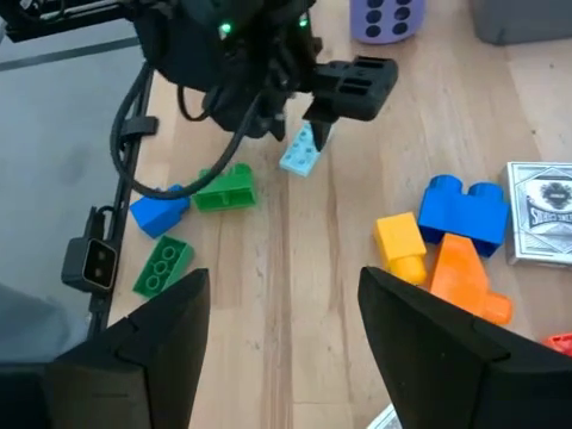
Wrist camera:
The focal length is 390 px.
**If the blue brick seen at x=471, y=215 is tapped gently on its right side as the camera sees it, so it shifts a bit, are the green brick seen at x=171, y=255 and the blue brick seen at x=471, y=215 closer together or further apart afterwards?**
closer together

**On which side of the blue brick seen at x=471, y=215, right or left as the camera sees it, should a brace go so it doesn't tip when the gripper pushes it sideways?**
right

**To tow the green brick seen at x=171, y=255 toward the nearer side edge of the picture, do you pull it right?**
no

